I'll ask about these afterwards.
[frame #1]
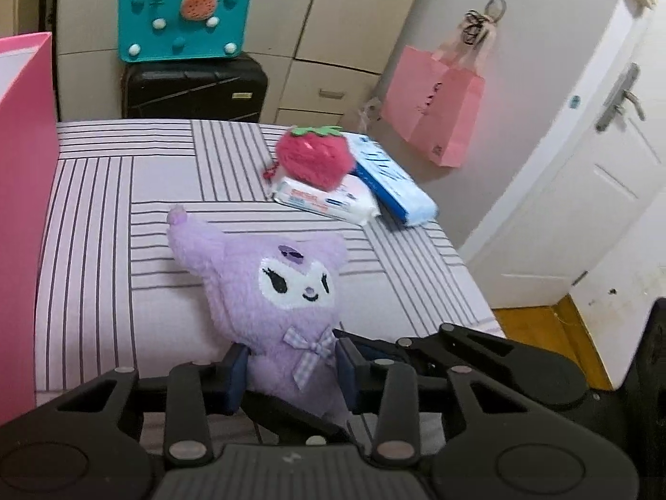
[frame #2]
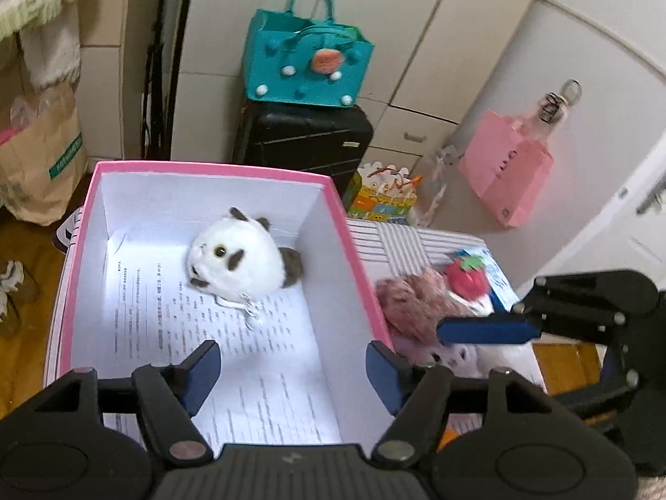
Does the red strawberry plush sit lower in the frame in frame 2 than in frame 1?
yes
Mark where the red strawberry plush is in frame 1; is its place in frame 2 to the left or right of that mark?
right
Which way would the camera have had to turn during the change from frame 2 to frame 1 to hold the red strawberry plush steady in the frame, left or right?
left
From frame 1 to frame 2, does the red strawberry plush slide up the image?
no
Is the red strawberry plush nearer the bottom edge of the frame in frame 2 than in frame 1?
yes
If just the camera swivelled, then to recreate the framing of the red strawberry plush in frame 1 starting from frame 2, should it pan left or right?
right
